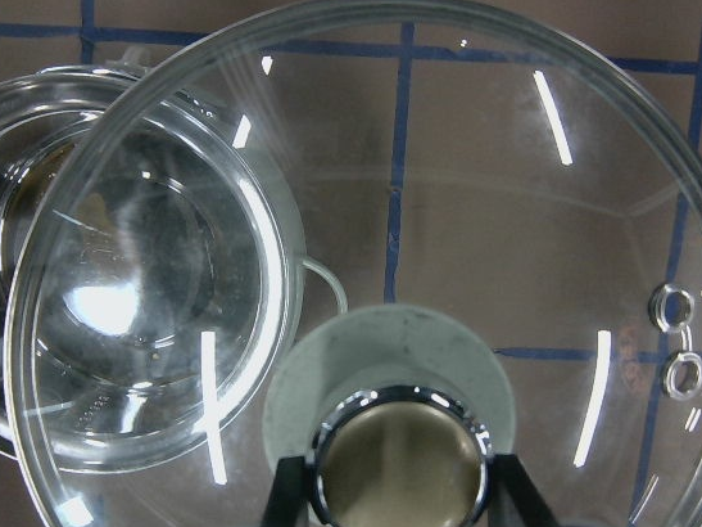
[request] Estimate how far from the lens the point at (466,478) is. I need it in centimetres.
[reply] Maybe 13.6 cm.
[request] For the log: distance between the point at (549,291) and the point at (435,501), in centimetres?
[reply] It's about 38.4 cm.
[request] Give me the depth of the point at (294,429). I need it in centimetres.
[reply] Roughly 16.1 cm from the viewpoint.
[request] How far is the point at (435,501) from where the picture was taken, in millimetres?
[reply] Depth: 137 mm.
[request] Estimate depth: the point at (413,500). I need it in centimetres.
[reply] 13.7 cm.
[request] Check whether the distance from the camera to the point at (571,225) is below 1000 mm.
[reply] yes
